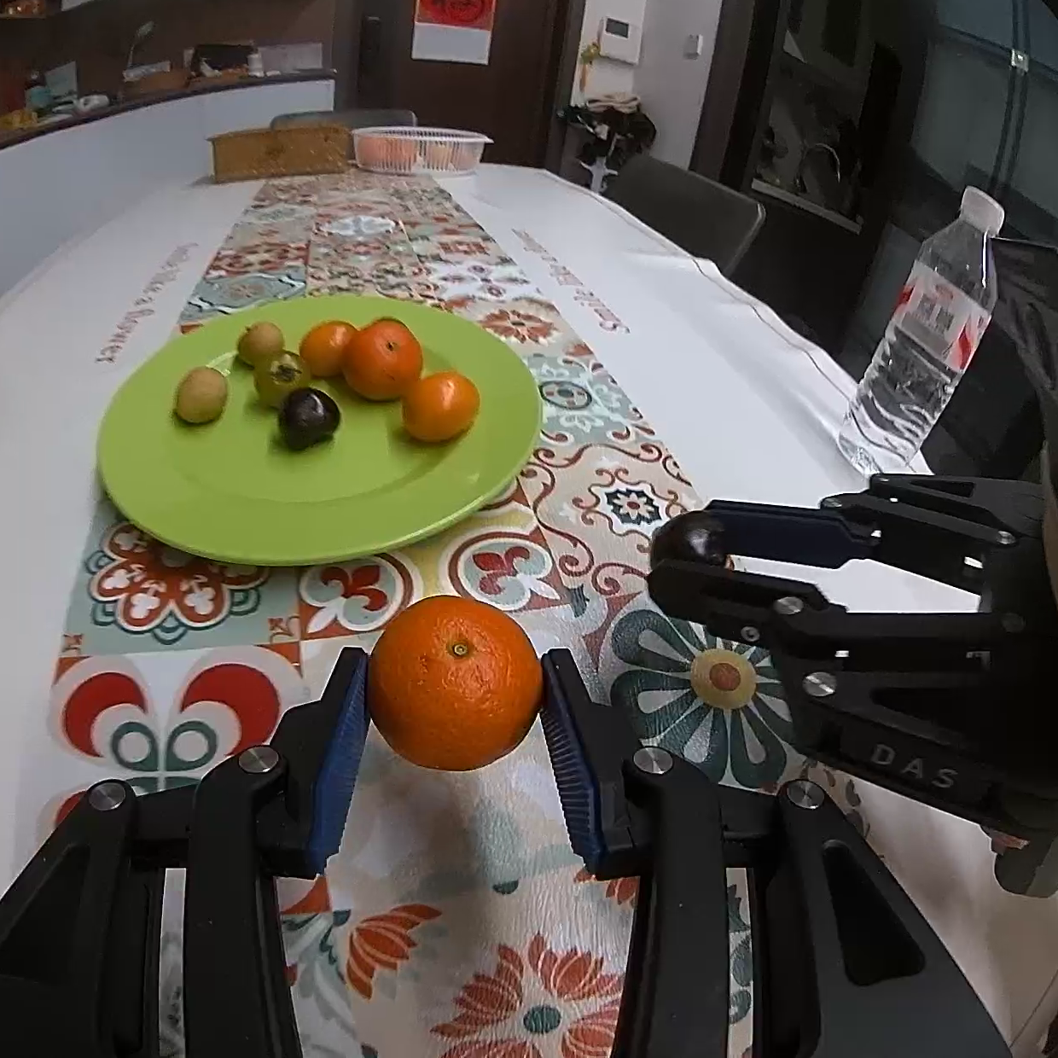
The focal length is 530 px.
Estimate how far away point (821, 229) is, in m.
1.60
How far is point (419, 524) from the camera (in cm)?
18.7
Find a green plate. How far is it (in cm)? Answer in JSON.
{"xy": [221, 490], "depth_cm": 20.8}
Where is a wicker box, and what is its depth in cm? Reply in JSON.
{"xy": [297, 150], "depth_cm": 72.9}
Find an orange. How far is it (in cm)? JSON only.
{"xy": [453, 694], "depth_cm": 9.4}
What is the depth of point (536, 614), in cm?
18.9
